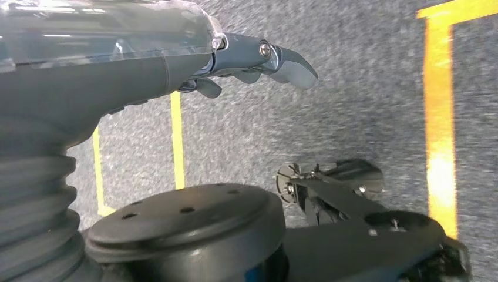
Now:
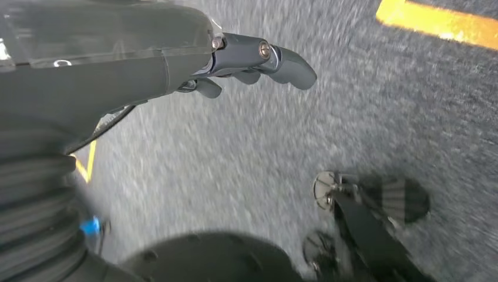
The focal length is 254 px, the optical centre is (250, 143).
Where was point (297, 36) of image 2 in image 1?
[266, 32]
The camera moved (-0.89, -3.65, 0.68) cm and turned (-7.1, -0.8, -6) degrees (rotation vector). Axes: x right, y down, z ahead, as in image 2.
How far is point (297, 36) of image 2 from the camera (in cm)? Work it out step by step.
Same point in image 1: (266, 32)
Lens distortion: small
Without the rotation = (266, 32) rotated by (7.1, 0.8, 6) degrees = (285, -5)
Shift in y = -5 - 36 = -41 px
Pixels from centre = -5 - 143 = -148 px
Depth = (focal length · move down - pixels from centre · move ahead) / shift = (254 · (-3.65) - (-148) · 0.68) / (-41) = (-927.1 - (-100.64)) / (-41) = -826.46 / (-41) = 20.2 cm
